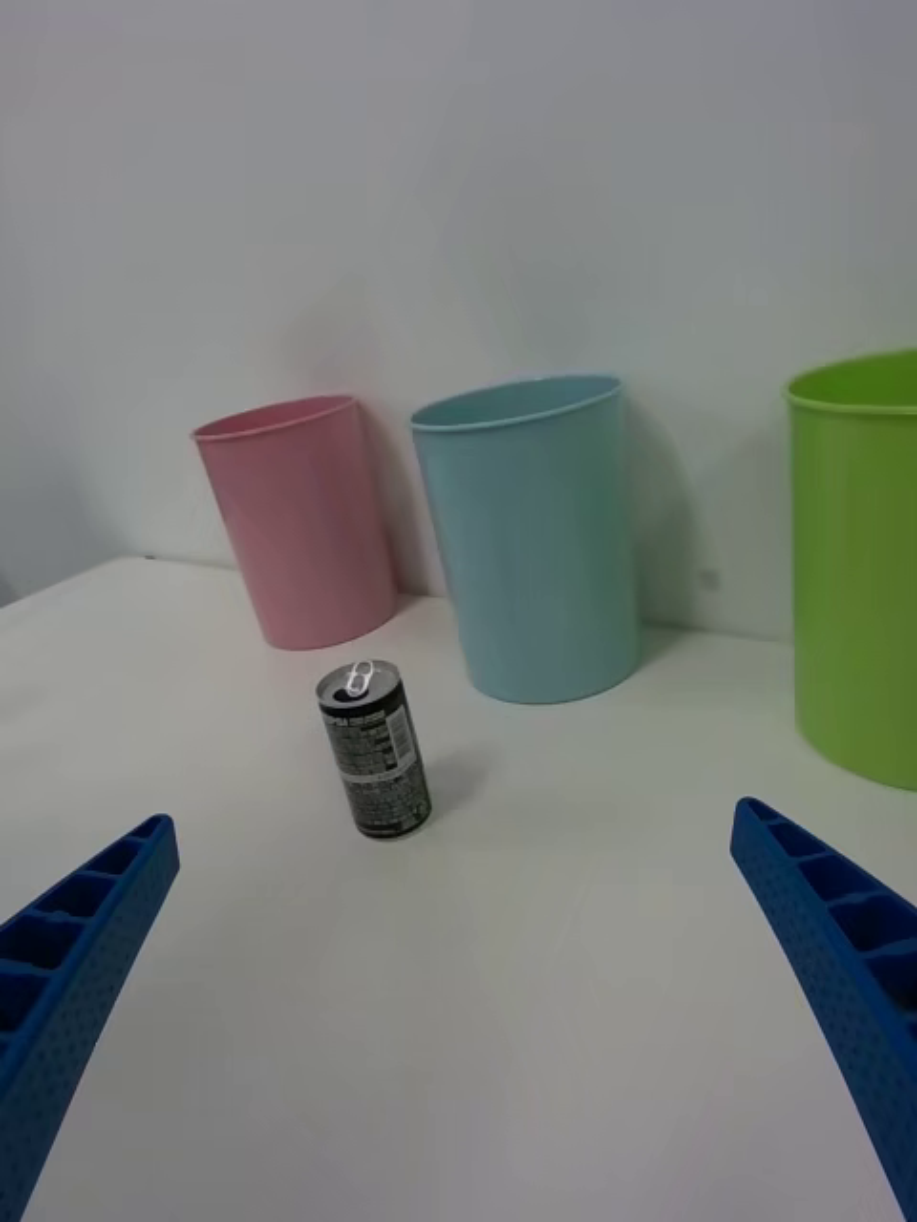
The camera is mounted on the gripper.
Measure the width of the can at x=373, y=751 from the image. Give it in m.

Approx. 0.051 m

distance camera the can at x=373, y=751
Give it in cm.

Approx. 44.7 cm

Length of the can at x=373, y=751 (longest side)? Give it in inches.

Approx. 4.5 in

